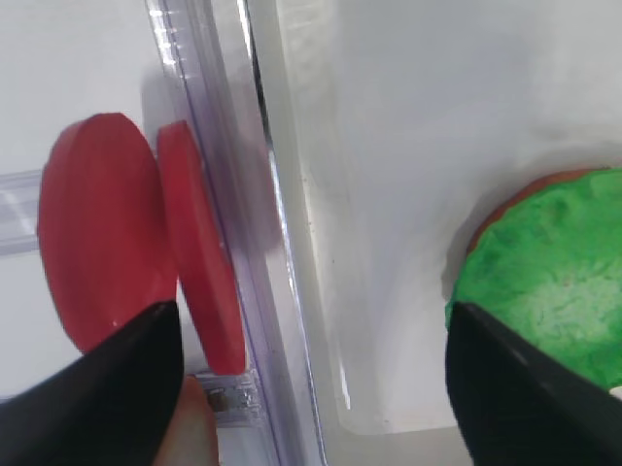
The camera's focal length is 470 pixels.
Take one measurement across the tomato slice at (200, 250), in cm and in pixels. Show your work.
Real size ~ 7.3 cm
Endpoints: (169, 125), (231, 373)
Apparent size = sqrt((231 - 169)**2 + (373 - 125)**2) = 256 px
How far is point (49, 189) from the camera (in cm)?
11.9
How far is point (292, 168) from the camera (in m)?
0.194
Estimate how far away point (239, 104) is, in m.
0.182
